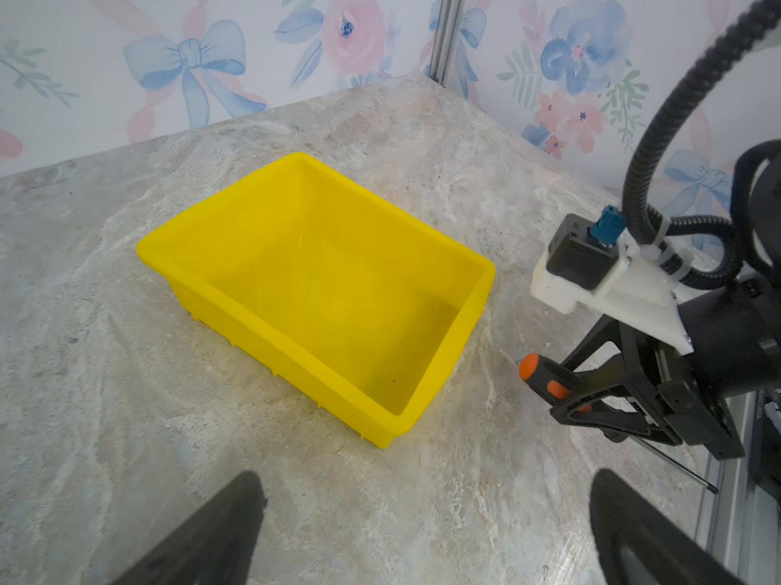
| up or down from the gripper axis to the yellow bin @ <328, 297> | down |
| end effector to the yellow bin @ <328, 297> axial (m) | 0.25 |
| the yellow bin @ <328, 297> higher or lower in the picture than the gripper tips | higher |
